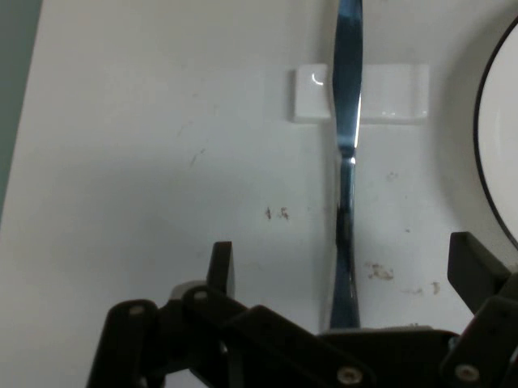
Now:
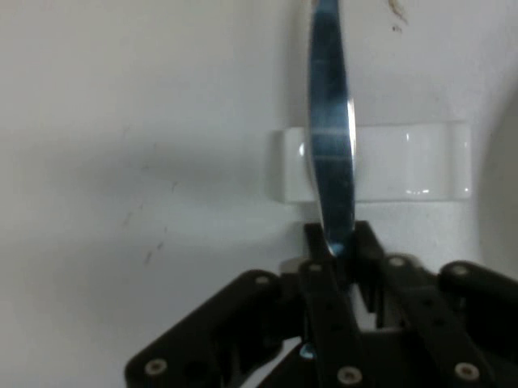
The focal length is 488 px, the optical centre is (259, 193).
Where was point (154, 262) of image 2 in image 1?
[198, 161]
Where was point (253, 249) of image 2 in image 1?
[270, 155]
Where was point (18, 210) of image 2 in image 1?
[103, 120]
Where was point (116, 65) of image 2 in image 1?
[180, 19]
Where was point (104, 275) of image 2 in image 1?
[162, 169]
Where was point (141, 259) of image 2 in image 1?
[189, 159]
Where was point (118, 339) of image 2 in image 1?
[169, 215]
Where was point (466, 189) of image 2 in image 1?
[424, 112]
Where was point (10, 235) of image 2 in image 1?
[96, 137]
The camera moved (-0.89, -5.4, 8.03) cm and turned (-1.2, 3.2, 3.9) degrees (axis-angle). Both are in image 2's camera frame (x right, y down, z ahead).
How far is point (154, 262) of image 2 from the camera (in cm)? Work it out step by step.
Same point in image 1: (198, 161)
Lens distortion: small
With the camera's turn undone = (198, 161) rotated by (1.2, -3.2, -3.9) degrees = (168, 156)
Shift in y = 156 − 262 = -106 px
Pixels from centre = 156 − 193 = -37 px
Depth = (focal length × move down − pixels from centre × move ahead) ÷ shift = (488 × (-5.4) − (-37) × 8.03) ÷ (-106) = (-2635.2 − (-297.11)) ÷ (-106) = -2338.09 ÷ (-106) = 22.1 cm
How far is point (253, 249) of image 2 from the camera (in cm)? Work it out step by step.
Same point in image 1: (270, 155)
Lens distortion: small
With the camera's turn undone = (270, 155) rotated by (1.2, -3.2, -3.9) degrees = (240, 145)
Shift in y = 145 − 249 = -104 px
Pixels from centre = 145 − 193 = -48 px
Depth = (focal length × move down − pixels from centre × move ahead) ÷ shift = (488 × (-5.4) − (-48) × 8.03) ÷ (-104) = (-2635.2 − (-385.44)) ÷ (-104) = -2249.76 ÷ (-104) = 21.6 cm
